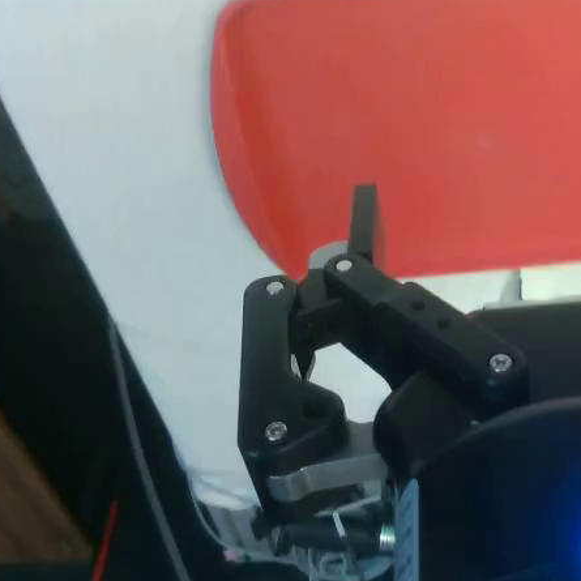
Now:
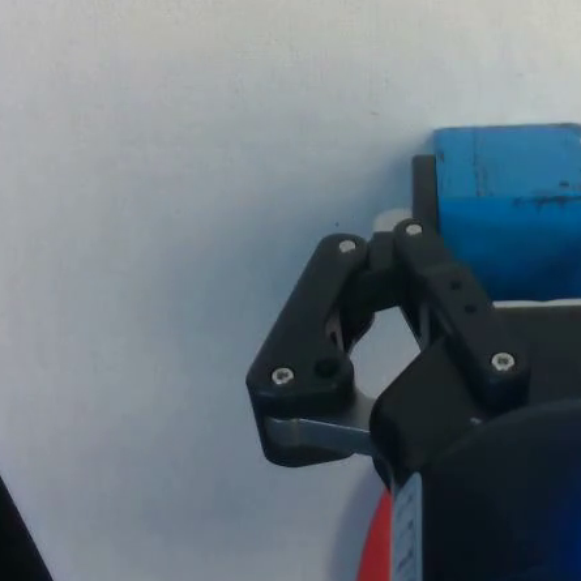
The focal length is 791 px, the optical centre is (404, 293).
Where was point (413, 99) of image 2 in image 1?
out of view
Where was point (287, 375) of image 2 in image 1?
moved
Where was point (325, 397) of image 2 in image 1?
moved
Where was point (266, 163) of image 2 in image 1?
out of view
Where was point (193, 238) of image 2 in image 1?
out of view
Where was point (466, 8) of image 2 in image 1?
out of view
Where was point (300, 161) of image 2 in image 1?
out of view
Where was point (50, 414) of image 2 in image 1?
out of view
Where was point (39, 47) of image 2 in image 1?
out of view
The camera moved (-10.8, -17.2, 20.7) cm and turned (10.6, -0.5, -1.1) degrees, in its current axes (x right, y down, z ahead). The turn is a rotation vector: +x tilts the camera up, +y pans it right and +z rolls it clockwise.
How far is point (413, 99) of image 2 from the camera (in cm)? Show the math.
Same point in image 1: out of view, so can't triangulate
Estimated depth ~ 25.9 cm
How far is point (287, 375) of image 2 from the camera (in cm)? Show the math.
Same point in image 1: it moved, so can't triangulate
Estimated depth ~ 15.6 cm
